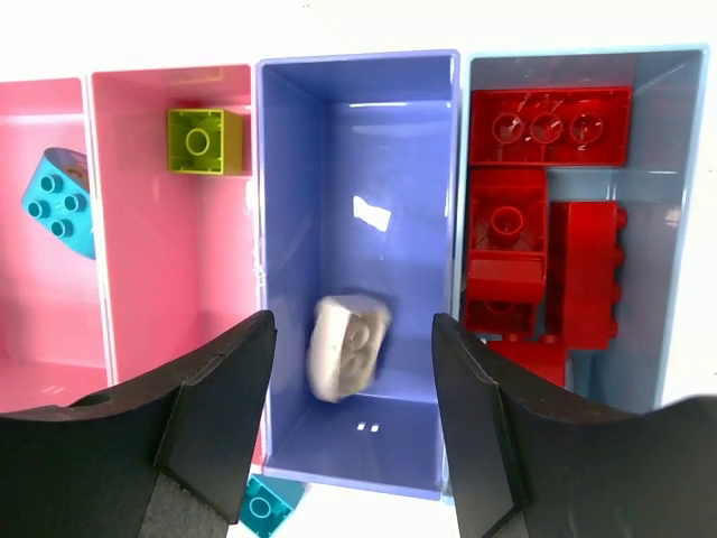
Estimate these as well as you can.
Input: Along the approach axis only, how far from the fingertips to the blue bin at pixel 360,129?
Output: about 11.7 cm
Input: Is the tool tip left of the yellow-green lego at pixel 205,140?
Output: no
